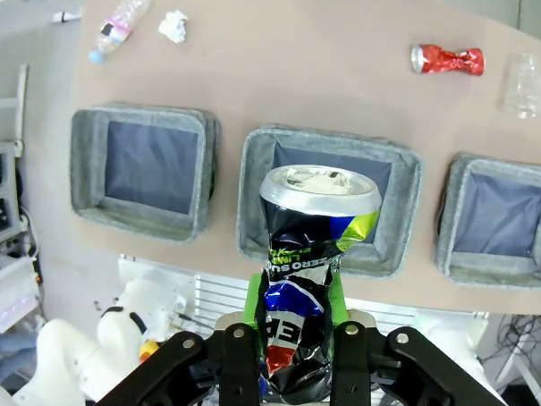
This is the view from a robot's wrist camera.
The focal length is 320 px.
* **the spot at [300, 315] z-depth:** 0.12 meters
* **line length the spot at [427, 265] to the spot at [3, 120]:** 2.55 meters
* **distance camera to the spot at [427, 265]:** 0.58 meters
* **the spot at [537, 92] distance from viewpoint:** 0.45 meters
* **the spot at [296, 57] vs the spot at [452, 385] depth delta:** 0.45 meters
* **measured depth of the spot at [3, 120]:** 1.67 meters
* **depth reading for the spot at [7, 219]:** 1.72 meters
* **the spot at [300, 315] / the spot at [7, 219] distance:** 2.44 meters
